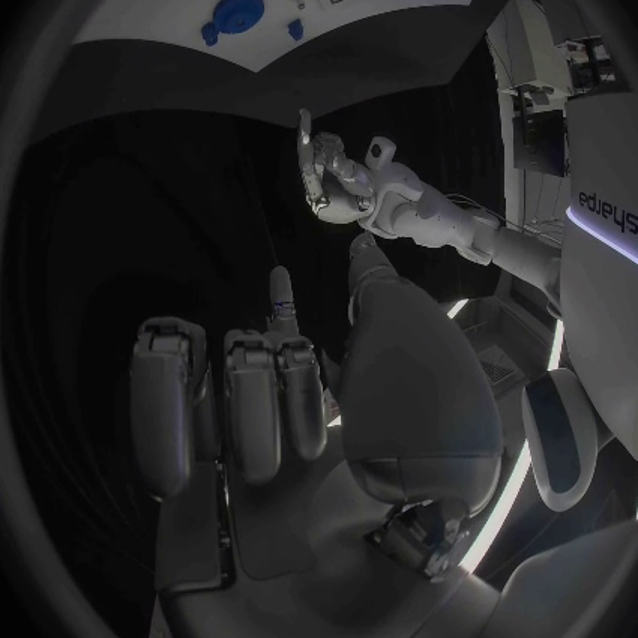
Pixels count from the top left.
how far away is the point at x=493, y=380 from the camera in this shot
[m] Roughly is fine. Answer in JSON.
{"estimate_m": 1.93}

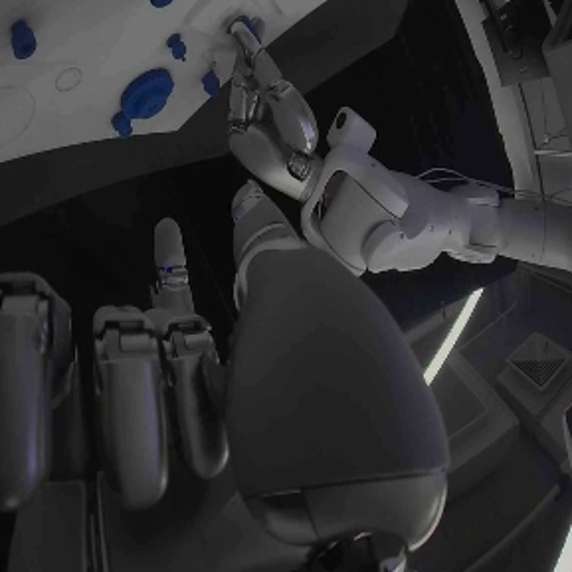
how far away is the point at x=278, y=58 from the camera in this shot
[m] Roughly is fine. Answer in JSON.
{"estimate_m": 0.37}

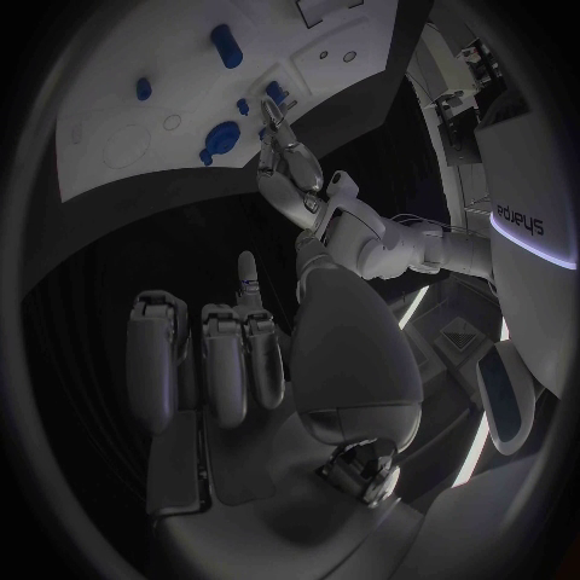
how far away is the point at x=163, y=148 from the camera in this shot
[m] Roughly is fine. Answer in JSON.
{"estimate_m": 0.15}

